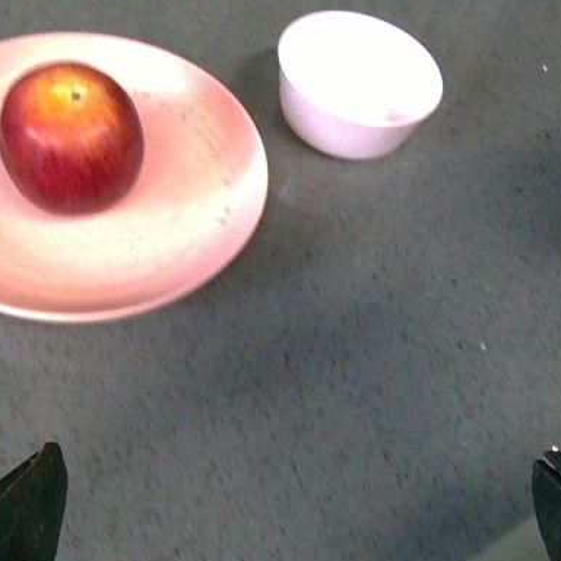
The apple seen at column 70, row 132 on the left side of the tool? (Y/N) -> Y
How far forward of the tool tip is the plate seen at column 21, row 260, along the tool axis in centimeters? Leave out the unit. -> 23.4
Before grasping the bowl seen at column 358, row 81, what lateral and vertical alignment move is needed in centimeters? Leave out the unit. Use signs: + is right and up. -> [+8.3, +2.2]
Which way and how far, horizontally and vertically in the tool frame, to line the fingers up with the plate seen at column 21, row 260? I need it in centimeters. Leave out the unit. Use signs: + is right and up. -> [-13.5, -5.4]
